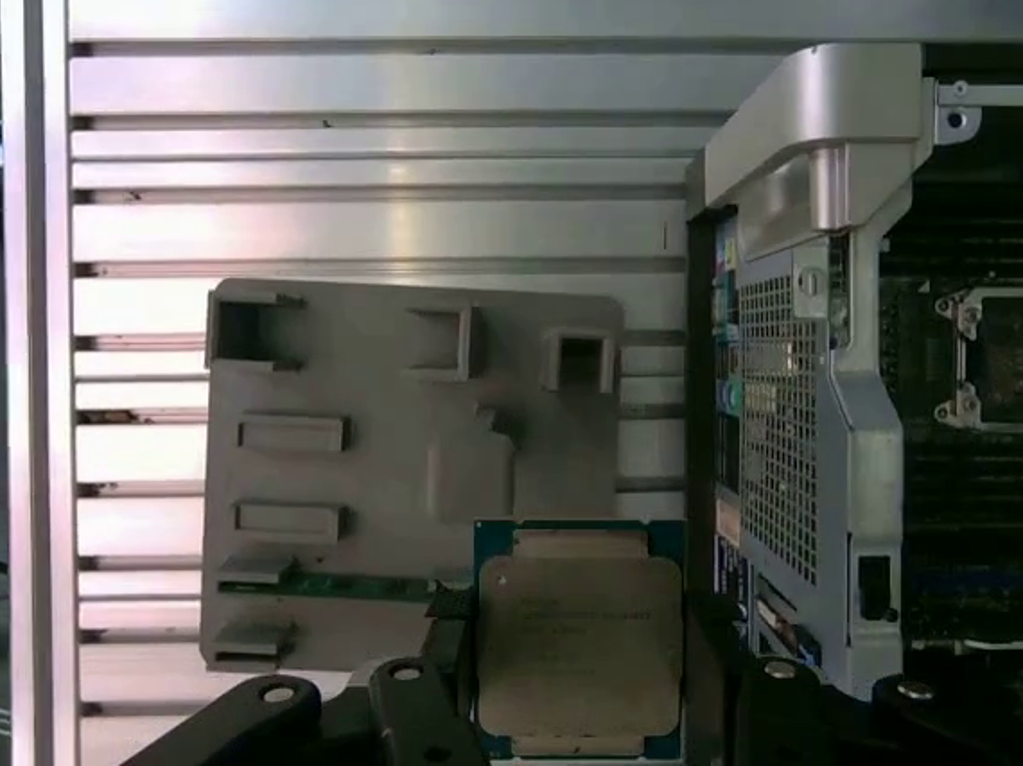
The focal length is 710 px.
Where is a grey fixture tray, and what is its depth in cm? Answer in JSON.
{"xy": [384, 417], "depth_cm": 37.6}
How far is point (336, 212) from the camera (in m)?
0.382
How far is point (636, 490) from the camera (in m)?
0.385
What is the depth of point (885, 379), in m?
0.368
